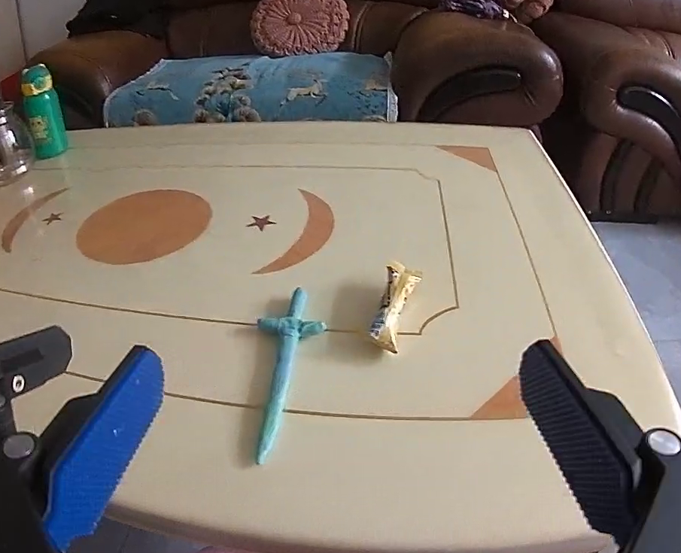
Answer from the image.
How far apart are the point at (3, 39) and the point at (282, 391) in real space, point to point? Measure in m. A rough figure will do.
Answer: 2.89 m
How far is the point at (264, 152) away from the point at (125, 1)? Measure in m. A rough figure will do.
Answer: 1.35 m
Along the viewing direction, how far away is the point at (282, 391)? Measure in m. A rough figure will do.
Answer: 0.39 m
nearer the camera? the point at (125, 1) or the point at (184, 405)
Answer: the point at (184, 405)
